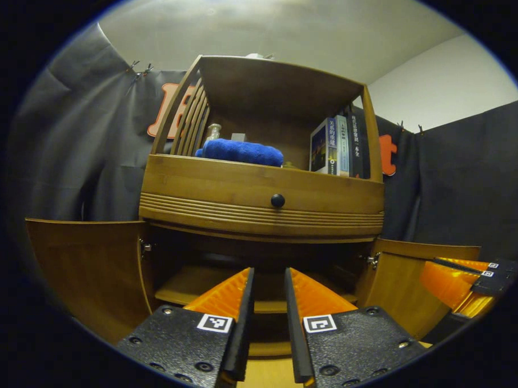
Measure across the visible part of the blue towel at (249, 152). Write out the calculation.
Physical size ≈ 17.3 cm
Opposite edges: (203, 147), (283, 156)
Size in pixels = √((283 - 203)² + (156 - 147)²) = 81 px
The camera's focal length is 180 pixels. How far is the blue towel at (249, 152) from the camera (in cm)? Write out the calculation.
Depth = focal length × physical size / size in pixels = 180 × 17.3 / 81 = 38.4 cm
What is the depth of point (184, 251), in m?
0.596
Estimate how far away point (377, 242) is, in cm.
35.3
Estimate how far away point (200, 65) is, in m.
0.447
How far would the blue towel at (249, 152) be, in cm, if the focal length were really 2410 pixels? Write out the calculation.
Depth = focal length × physical size / size in pixels = 2410 × 17.3 / 81 = 514.7 cm
